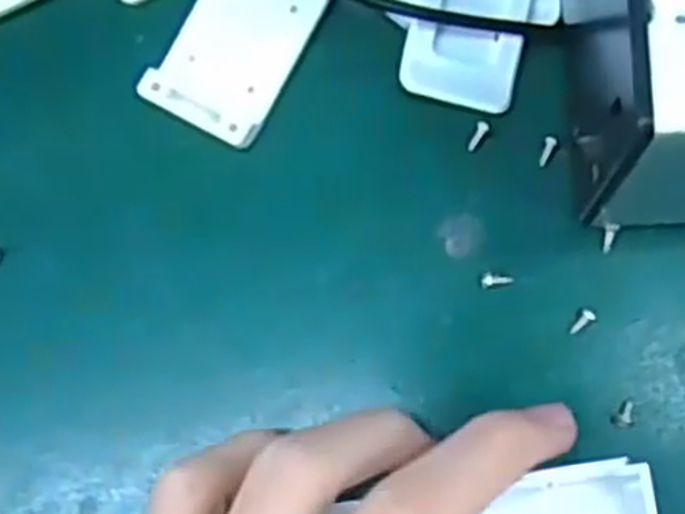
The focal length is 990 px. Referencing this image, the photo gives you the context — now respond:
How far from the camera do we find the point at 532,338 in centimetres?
23.5

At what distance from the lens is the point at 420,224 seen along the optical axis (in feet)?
0.799

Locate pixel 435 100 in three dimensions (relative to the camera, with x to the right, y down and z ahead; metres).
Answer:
(0.024, -0.038, 0.244)

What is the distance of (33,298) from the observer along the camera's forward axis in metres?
0.251

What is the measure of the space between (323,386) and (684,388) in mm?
88

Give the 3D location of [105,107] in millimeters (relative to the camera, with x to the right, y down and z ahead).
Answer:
(-57, -36, 259)

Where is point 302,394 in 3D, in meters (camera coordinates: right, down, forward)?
(-0.009, 0.034, 0.241)

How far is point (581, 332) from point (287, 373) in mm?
72

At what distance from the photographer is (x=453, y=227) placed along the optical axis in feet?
0.795

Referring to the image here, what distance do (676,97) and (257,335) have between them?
0.121m

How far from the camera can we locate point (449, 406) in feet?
0.770

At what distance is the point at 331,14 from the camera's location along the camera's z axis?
252 mm

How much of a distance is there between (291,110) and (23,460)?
106 millimetres

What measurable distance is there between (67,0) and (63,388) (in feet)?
0.315

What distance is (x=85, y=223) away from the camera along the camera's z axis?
254 millimetres

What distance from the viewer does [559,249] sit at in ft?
0.777

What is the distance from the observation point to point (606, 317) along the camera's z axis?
0.234 m

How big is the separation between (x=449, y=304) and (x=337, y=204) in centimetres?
3.7
